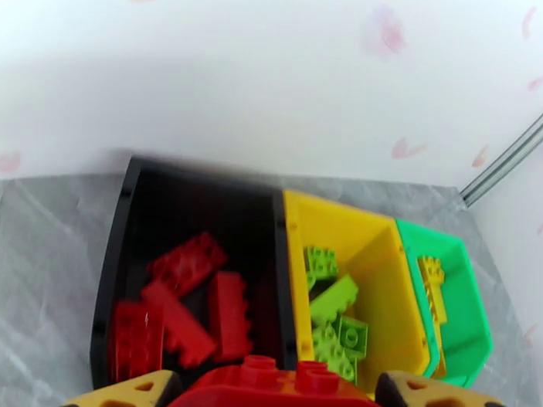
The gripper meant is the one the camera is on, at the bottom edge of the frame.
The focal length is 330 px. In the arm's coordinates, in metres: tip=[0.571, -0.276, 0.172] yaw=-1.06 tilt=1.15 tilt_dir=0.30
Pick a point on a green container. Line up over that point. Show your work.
Green container: pixel (466, 334)
Spot straight below the gripper: (290, 388)
Gap right in the picture ≈ 0.277 m
Gap up in the picture ≈ 0.069 m
Picture right, in the arm's axes = (cos(yaw), sin(yaw)) = (cos(-1.06), sin(-1.06)) = (0.489, -0.872)
Picture up, in the arm's axes = (-sin(yaw), cos(yaw)) = (0.872, 0.489)
Move = gap right × picture right + gap up × picture up = 0.277 × (0.489, -0.872) + 0.069 × (0.872, 0.489) = (0.196, -0.208) m
New position = tip + move = (0.571, -0.276) + (0.196, -0.208) = (0.767, -0.484) m
Length of the move = √(0.196² + (-0.208)²) = 0.286 m
Lined up before the move (within 0.02 m)? 0.286 ≥ 0.02, so no
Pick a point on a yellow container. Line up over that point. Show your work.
Yellow container: pixel (364, 239)
Spot straight below the gripper: (290, 388)
Gap right in the picture ≈ 0.136 m
Gap up in the picture ≈ 0.161 m
Picture right, in the arm's axes = (cos(yaw), sin(yaw)) = (cos(-1.06), sin(-1.06)) = (0.489, -0.872)
Picture up, in the arm's axes = (-sin(yaw), cos(yaw)) = (0.872, 0.489)
Move = gap right × picture right + gap up × picture up = 0.136 × (0.489, -0.872) + 0.161 × (0.872, 0.489) = (0.207, -0.040) m
New position = tip + move = (0.571, -0.276) + (0.207, -0.040) = (0.778, -0.316) m
Length of the move = √(0.207² + (-0.040)²) = 0.211 m
Lined up before the move (within 0.02 m)? 0.211 ≥ 0.02, so no
